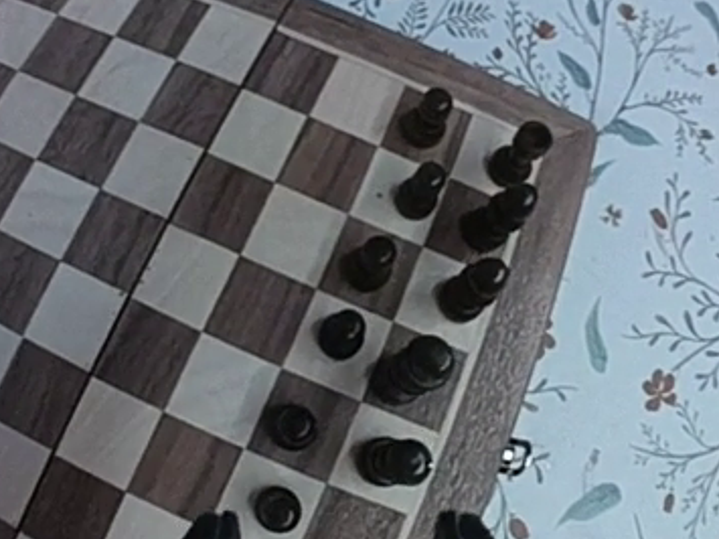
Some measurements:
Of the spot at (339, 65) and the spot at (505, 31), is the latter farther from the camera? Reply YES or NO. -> YES
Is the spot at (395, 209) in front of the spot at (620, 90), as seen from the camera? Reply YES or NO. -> YES
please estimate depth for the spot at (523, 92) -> roughly 11.0 inches
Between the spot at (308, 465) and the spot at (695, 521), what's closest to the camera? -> the spot at (308, 465)
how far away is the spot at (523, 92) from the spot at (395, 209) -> roughly 3.1 inches
